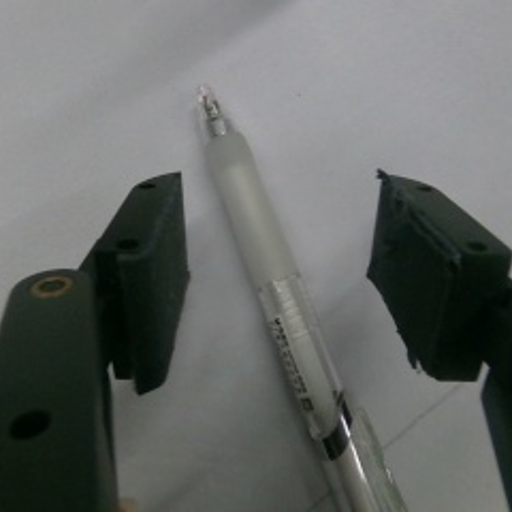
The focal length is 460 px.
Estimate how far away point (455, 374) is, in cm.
8.3
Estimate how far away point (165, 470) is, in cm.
11.1
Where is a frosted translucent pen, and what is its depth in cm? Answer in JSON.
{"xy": [342, 434], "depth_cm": 10.6}
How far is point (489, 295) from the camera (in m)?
0.075
